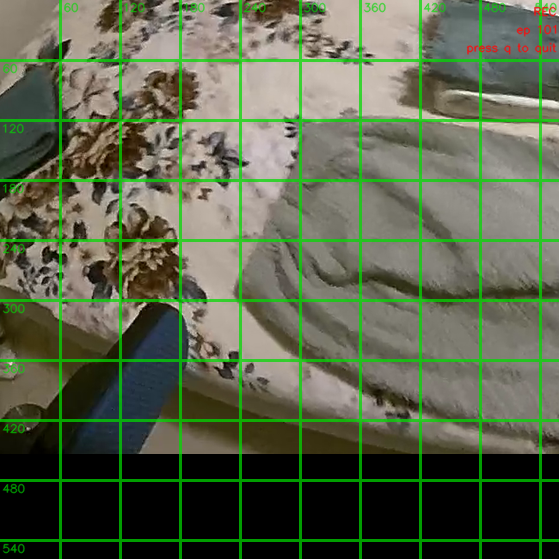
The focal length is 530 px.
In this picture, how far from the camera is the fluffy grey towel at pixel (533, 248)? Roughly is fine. ~64 cm
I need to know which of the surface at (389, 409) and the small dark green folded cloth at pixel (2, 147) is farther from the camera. the small dark green folded cloth at pixel (2, 147)
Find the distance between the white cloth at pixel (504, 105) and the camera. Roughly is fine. ~73 cm
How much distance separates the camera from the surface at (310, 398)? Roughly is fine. ~68 cm
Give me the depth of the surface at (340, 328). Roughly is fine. ~68 cm
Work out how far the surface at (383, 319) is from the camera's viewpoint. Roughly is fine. ~67 cm
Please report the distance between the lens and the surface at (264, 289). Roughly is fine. ~74 cm
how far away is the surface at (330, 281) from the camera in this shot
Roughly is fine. ~71 cm
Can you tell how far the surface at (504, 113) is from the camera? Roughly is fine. ~74 cm
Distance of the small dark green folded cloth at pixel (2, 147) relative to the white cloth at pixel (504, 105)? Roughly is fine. ~91 cm
